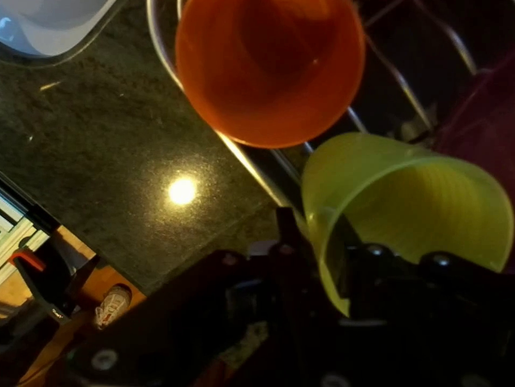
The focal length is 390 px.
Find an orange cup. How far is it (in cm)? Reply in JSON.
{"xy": [269, 52], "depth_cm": 22.2}
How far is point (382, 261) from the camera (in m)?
0.122
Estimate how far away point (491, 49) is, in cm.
21.2
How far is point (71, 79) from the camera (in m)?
0.315
